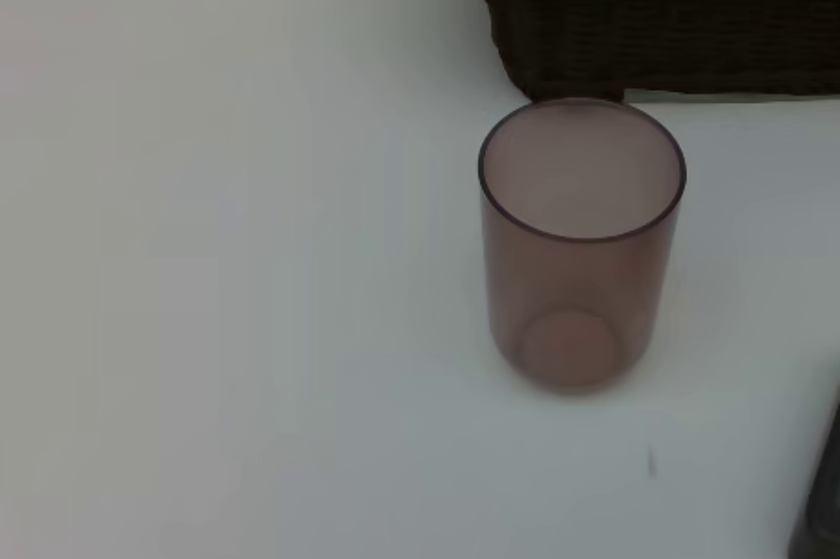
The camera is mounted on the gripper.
(1) Give an estimate of the overall length of the cup near 580,246.
Solution: around 10.8 cm
(2) Give me the width of the cup near 580,246, please.
Solution: around 6.6 cm
(3) Give me the depth of the cup near 580,246.
Solution: around 35.4 cm
